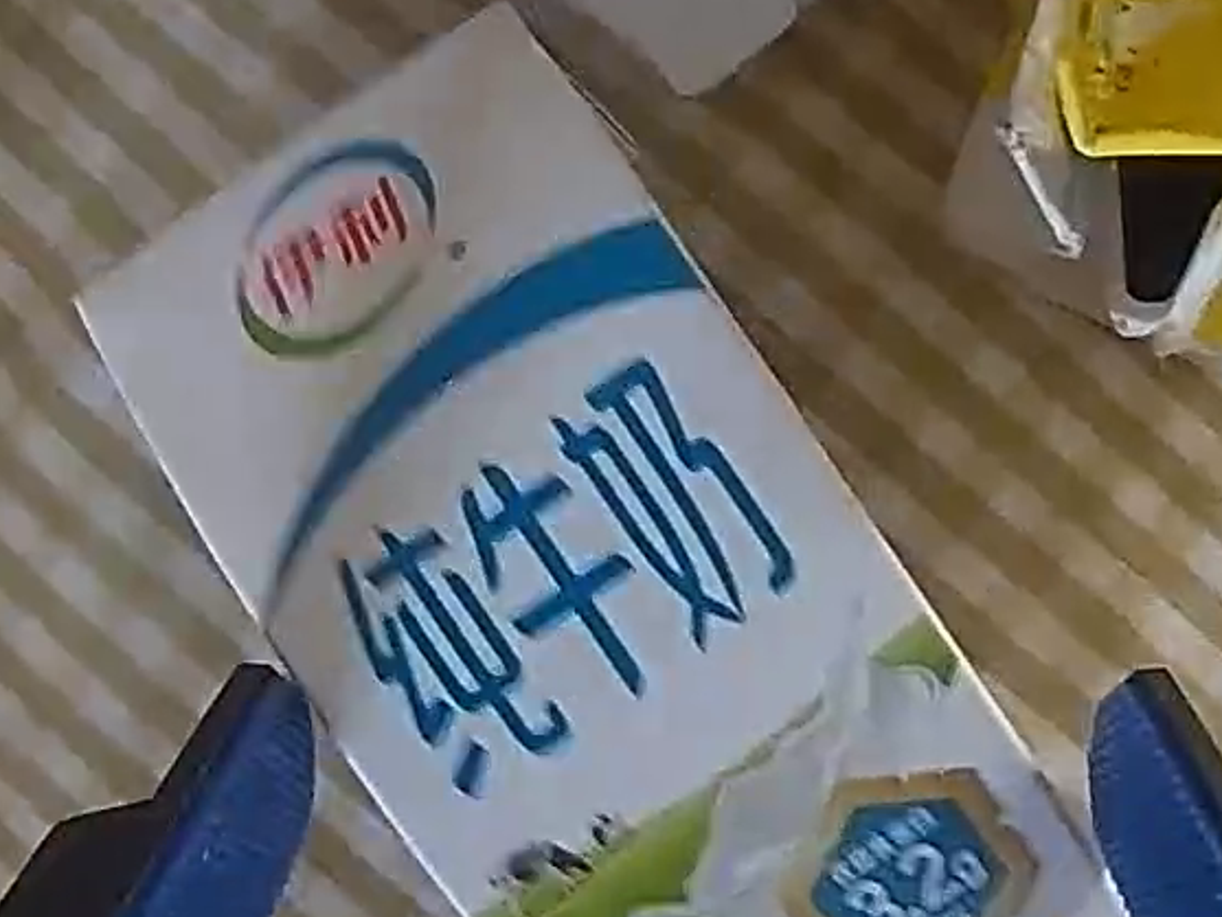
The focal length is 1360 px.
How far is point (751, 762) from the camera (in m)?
0.145
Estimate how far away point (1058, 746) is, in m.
0.146
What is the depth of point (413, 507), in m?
0.147
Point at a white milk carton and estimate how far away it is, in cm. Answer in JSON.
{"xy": [582, 602], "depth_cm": 14.6}
